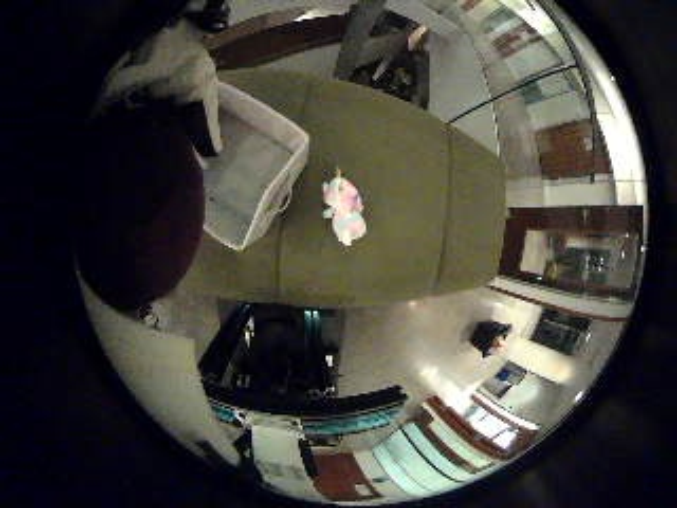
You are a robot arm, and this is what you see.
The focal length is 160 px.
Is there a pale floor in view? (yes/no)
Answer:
Yes
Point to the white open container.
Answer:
(254, 166)
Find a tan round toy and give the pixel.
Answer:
I don't see a tan round toy.
